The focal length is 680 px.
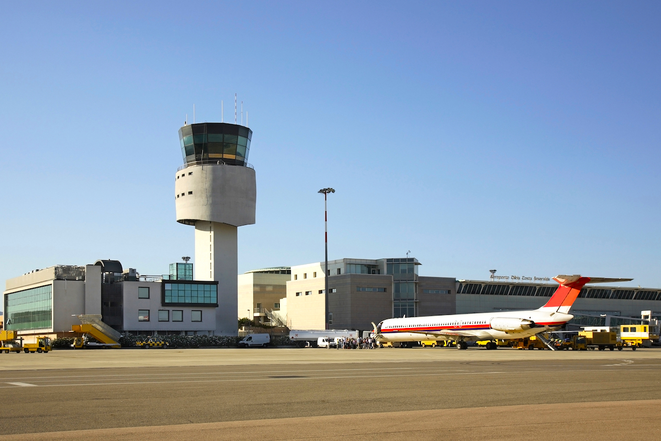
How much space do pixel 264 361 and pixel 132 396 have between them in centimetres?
2251

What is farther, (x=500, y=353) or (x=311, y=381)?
(x=500, y=353)

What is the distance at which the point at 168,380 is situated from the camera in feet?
76.8

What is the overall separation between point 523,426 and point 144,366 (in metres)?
24.9

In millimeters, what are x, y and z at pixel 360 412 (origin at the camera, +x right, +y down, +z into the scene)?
(644, 4119, 14523)

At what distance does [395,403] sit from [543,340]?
52940 mm

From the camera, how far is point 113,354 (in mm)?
54125

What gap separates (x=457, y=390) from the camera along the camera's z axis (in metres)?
19.4

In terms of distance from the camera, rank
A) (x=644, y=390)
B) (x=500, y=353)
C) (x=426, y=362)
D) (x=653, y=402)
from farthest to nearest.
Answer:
(x=500, y=353), (x=426, y=362), (x=644, y=390), (x=653, y=402)

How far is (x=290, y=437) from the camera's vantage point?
11.3m

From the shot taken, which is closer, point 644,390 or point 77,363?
point 644,390

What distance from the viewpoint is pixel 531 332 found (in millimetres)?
58969

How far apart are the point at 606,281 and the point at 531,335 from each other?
8.98 meters

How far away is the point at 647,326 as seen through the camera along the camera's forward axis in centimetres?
7144

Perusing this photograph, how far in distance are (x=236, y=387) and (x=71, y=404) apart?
5706mm

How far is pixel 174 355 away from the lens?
51.1m

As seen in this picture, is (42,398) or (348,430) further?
(42,398)

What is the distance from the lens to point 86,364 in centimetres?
3591

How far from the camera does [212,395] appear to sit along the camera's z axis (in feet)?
58.6

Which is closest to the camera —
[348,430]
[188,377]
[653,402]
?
[348,430]

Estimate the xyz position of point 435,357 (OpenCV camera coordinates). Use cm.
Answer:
(691, 902, 4459)

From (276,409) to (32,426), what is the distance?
5.02 metres

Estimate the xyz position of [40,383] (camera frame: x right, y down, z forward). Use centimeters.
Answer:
(-947, 532, 2211)
